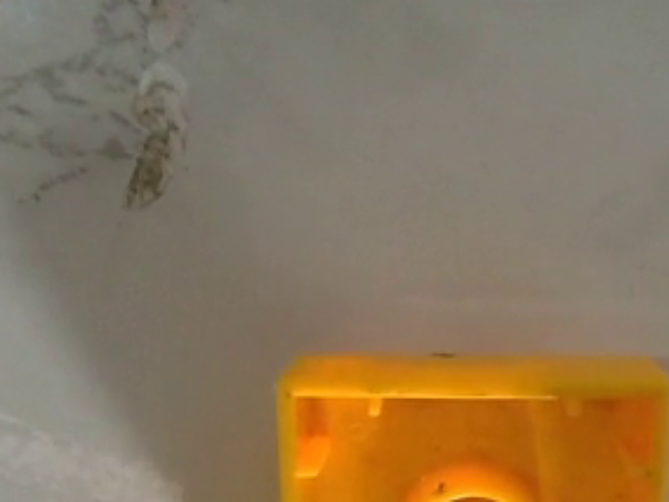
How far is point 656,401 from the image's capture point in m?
0.07

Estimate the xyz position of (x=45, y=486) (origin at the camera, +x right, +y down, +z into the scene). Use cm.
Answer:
(-2.9, 2.4, 9.6)

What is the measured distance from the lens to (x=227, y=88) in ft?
0.29

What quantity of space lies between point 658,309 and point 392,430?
30 millimetres

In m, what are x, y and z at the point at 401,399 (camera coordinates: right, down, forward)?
(0.006, 0.012, 0.076)

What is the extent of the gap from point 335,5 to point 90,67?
2.3cm

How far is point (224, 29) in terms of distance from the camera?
0.294 feet

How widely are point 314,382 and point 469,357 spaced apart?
0.02 m

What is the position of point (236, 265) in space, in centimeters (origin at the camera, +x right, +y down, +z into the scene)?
(-0.9, 0.2, 9.1)

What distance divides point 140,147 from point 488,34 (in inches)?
1.35

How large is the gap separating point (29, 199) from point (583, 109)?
0.05 metres

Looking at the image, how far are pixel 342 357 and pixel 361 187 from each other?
16 millimetres

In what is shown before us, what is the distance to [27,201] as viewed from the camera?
0.307 feet

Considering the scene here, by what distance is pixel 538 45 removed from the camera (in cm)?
8.6

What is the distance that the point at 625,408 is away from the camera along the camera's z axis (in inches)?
2.91

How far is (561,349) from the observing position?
8.8 cm

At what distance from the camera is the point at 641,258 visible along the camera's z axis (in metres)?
0.09

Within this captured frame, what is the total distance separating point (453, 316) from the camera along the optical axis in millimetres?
89
